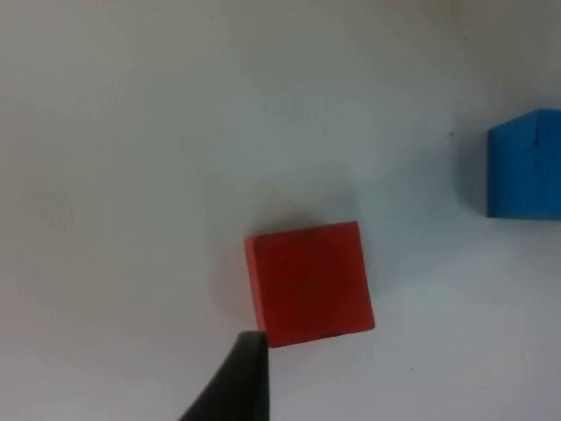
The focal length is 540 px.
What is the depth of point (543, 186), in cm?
25.5
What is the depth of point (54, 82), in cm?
27.3
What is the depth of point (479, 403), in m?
0.293
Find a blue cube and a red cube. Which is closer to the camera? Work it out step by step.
Blue cube: at (522, 145), depth ≈ 26.6 cm
Red cube: at (307, 272), depth ≈ 23.3 cm
Compare the depths: 23.3 < 26.6
Closer: red cube
